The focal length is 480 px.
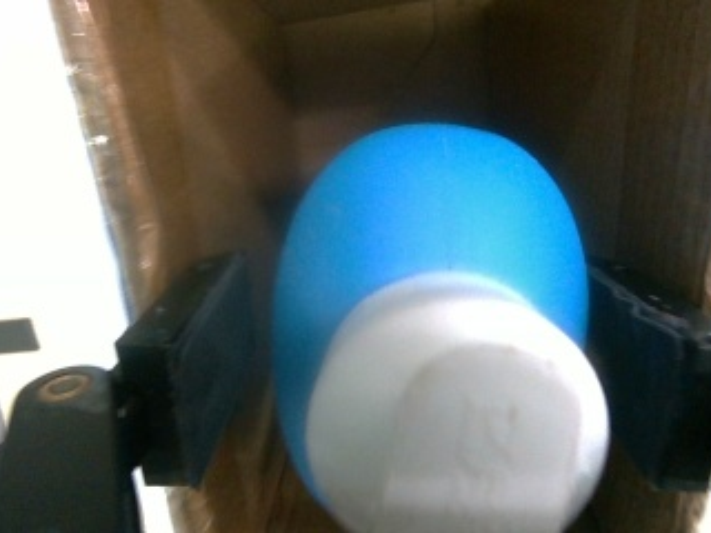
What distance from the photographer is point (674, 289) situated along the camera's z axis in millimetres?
76

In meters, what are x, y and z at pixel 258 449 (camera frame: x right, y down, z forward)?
(-0.025, 0.047, 0.125)

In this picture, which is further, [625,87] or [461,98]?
[461,98]

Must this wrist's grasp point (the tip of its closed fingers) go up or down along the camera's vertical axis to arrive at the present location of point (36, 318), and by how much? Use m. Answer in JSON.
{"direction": "down", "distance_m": 0.024}

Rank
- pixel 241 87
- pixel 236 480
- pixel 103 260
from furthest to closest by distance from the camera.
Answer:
pixel 103 260
pixel 241 87
pixel 236 480

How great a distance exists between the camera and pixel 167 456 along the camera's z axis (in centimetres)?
6.6

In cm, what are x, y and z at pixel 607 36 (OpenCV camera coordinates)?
(5.7, -5.2, 10.7)

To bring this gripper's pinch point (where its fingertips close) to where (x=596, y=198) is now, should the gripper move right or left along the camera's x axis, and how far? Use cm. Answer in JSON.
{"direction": "right", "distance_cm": 4.9}

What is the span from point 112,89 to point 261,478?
4.09 inches

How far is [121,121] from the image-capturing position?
7.8 centimetres

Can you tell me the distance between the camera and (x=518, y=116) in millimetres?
177

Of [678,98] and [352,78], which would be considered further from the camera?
[352,78]

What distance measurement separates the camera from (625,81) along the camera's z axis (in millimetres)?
100

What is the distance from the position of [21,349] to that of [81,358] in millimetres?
39

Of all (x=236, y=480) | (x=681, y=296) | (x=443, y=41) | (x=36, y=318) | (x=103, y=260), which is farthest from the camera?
(x=36, y=318)

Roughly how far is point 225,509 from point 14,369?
0.283 meters

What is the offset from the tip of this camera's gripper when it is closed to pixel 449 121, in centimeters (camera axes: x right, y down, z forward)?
(3.4, -7.6, 11.3)

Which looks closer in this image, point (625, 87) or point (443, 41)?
point (625, 87)

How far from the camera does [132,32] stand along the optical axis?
83 millimetres

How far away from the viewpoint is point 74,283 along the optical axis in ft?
0.912

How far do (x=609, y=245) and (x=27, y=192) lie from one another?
28.9 cm

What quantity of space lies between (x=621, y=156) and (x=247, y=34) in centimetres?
11.8

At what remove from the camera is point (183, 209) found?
8.7cm

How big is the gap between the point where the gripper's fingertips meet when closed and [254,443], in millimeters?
48

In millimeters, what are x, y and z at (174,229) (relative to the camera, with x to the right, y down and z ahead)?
(-30, -6, 81)

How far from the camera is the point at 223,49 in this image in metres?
0.130

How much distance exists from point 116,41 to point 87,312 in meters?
0.245
